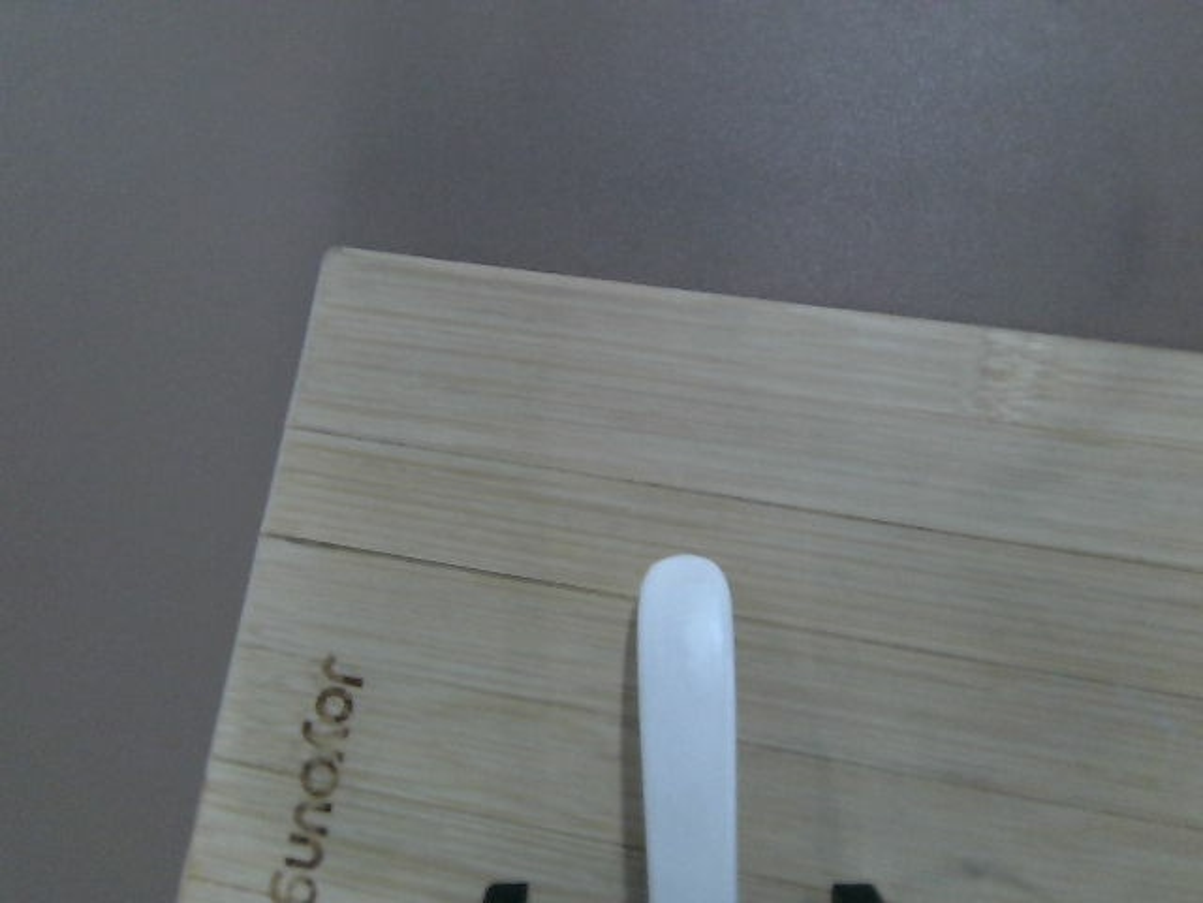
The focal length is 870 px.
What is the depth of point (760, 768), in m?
0.17
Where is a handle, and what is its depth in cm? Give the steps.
Pixel: (687, 638)
Opposite edges: (642, 730), (734, 728)
Size in the image = sqrt((734 - 642)^2 + (730 - 728)^2) = 92 px
True size: about 1.6 cm
Depth = focal length * true size / size in the image = 870 * 1.6 / 92 = 15.1 cm
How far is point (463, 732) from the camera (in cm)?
17.1
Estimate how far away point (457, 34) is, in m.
0.21
